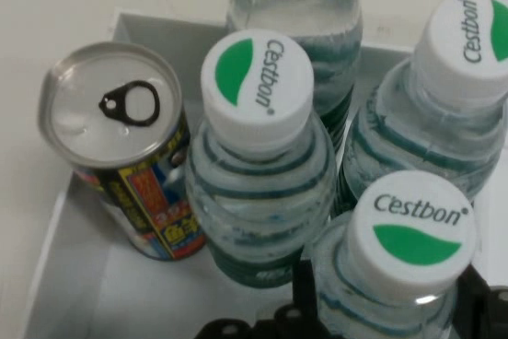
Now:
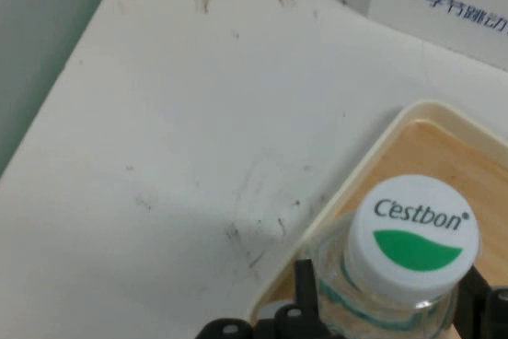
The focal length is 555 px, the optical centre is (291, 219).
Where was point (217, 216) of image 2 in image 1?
out of view
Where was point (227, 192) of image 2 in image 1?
out of view
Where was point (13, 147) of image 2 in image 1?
out of view
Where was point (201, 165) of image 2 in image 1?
out of view
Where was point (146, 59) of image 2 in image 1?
out of view
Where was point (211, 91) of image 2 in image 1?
out of view
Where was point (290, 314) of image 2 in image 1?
on the gripper
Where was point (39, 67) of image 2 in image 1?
out of view
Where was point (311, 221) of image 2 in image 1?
out of view
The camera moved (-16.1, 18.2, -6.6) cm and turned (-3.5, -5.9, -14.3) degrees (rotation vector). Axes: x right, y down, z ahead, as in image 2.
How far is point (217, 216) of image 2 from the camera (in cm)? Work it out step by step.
Same point in image 1: out of view, so can't triangulate
Estimated depth ≈ 35.7 cm
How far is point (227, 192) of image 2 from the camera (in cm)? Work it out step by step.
Same point in image 1: out of view, so can't triangulate
Estimated depth ≈ 36.2 cm
